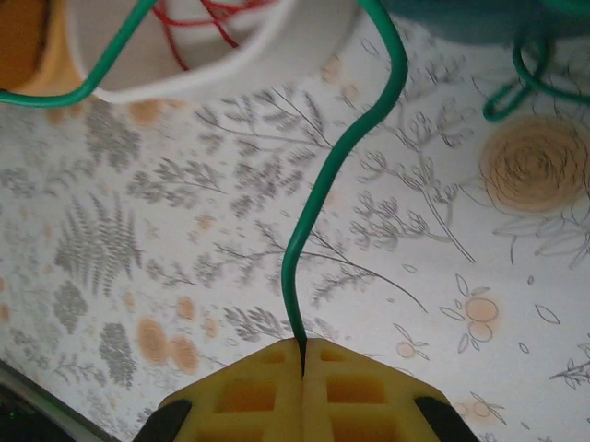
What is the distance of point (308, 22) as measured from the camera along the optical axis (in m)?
0.143

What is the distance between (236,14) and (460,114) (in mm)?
142

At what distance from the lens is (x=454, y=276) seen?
164 mm

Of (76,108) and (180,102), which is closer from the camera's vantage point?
(180,102)

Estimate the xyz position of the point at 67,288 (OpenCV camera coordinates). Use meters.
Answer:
(-0.238, 0.071, 0.370)

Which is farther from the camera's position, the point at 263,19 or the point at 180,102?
the point at 180,102

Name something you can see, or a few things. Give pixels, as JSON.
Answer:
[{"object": "green cable", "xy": [355, 130]}]

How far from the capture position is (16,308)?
1.475ft

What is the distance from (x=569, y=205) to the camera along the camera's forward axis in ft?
0.454

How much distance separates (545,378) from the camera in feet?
0.483

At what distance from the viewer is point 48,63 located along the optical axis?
0.210m

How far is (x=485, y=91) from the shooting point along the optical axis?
0.150 metres

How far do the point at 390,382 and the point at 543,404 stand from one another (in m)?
0.125

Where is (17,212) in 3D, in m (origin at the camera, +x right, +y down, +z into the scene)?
(-0.334, -0.010, 0.423)

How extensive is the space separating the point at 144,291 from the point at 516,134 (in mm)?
279

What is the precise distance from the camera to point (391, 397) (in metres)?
0.064

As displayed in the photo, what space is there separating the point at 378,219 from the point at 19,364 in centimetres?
51.8

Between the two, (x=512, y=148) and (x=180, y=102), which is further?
(x=180, y=102)
